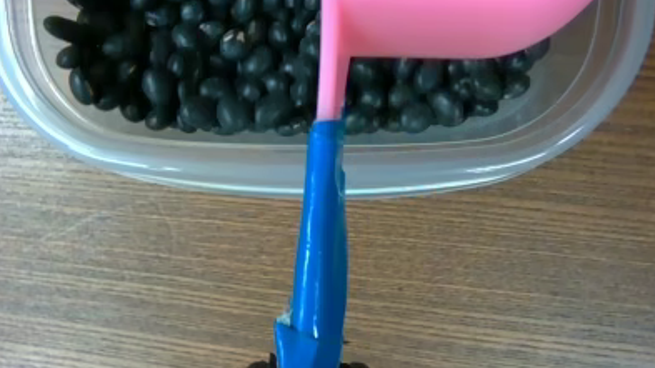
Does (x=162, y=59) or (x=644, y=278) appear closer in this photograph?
(x=162, y=59)

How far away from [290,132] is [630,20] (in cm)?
8.7

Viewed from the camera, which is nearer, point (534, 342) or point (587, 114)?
point (587, 114)

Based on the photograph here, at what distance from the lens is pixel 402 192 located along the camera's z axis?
13.5 cm

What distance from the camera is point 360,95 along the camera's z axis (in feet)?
0.531

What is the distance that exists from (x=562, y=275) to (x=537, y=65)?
87mm

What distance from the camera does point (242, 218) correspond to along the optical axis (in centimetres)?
20.7

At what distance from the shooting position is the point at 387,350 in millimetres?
209

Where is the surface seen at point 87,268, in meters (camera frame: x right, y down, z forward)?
(-0.096, 0.034, 0.213)

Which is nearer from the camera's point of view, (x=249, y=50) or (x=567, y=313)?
(x=249, y=50)

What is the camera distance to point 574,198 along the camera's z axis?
0.199 metres

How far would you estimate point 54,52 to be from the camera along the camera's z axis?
14.2 centimetres

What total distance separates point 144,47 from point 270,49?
37 millimetres

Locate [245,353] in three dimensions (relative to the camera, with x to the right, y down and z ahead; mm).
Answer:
(-33, 68, 213)

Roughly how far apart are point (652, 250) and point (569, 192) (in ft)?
0.123

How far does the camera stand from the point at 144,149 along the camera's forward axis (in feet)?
0.440

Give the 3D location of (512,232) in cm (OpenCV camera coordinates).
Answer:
(6.8, 1.8, 20.2)

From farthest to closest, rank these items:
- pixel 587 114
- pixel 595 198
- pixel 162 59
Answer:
pixel 595 198
pixel 162 59
pixel 587 114

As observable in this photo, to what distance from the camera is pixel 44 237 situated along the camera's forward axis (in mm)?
213

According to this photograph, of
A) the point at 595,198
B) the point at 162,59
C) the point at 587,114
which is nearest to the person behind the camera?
the point at 587,114

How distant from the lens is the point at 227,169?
135 mm

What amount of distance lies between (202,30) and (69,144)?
0.053 meters

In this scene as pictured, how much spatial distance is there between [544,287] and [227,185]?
131 mm
